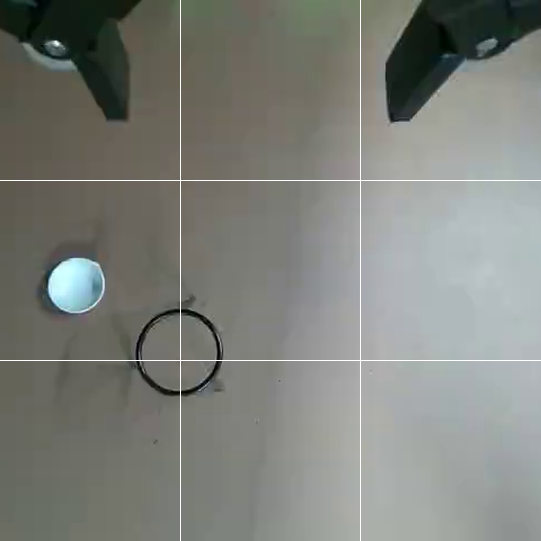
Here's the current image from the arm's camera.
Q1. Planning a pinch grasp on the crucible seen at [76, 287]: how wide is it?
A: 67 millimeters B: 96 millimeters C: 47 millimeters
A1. A: 67 millimeters

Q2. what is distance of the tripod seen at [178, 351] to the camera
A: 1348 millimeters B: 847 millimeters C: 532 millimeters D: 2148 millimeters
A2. C: 532 millimeters

